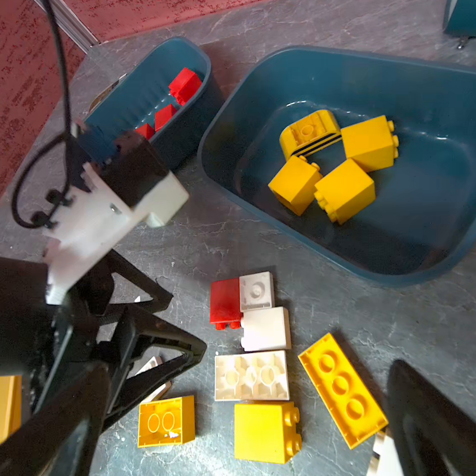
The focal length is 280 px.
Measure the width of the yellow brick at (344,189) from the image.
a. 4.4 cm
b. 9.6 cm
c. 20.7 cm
a
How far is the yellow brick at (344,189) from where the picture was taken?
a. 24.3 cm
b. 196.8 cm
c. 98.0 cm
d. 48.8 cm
a
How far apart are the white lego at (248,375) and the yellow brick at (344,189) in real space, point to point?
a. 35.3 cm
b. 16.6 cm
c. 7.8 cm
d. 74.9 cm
b
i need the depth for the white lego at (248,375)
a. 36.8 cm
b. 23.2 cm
b
